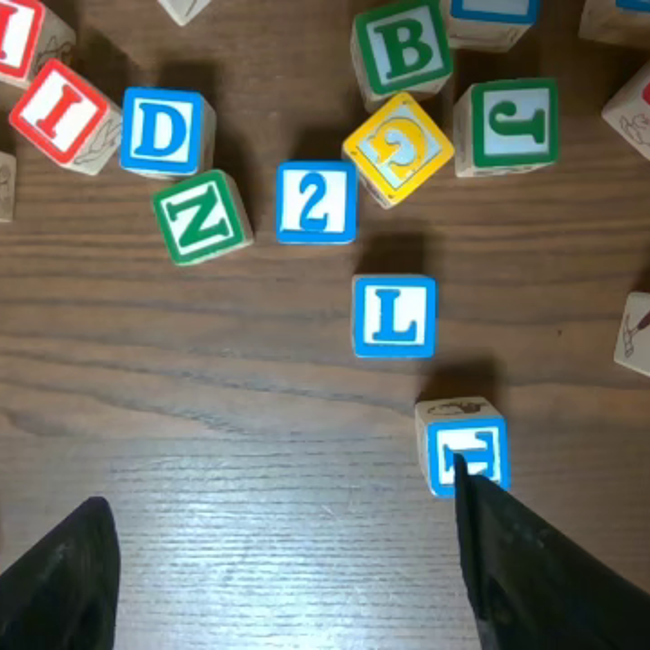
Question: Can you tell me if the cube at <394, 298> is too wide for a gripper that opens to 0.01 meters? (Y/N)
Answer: Y

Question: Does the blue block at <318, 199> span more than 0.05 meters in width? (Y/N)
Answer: N

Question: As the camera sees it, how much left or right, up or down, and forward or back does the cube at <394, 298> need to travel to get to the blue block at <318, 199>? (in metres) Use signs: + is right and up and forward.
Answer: [-0.028, 0.037, -0.002]

